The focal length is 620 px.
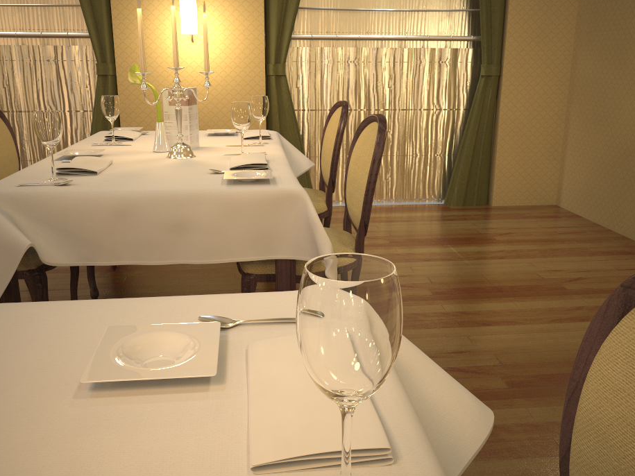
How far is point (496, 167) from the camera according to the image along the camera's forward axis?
501cm

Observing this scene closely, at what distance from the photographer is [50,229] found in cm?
192

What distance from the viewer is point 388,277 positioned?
1.55 feet

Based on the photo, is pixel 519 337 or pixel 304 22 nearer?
pixel 519 337

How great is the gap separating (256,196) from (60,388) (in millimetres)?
1261

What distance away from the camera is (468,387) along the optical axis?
2252mm

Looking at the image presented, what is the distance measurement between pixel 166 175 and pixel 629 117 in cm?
335

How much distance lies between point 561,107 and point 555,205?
0.80 m

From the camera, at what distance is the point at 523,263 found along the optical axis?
3647 mm

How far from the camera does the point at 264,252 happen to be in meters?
2.03

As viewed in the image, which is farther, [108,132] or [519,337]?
[108,132]

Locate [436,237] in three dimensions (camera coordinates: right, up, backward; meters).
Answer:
(0.80, 0.00, -4.17)

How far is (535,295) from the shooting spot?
314 centimetres

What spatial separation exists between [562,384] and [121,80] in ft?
11.9

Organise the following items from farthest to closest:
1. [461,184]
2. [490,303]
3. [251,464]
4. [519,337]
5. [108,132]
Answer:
1. [461,184]
2. [108,132]
3. [490,303]
4. [519,337]
5. [251,464]

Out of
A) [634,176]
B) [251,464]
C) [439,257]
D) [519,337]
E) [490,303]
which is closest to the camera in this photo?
[251,464]

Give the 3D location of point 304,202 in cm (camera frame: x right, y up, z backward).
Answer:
(-4, 12, -198)

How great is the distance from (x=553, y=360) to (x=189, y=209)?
1.55m

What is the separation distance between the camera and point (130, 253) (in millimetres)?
1966

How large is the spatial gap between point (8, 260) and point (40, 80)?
3.28 meters

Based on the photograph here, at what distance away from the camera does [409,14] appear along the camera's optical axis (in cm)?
482

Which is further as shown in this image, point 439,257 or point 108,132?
point 439,257

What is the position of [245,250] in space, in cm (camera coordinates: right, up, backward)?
(-24, -4, -201)
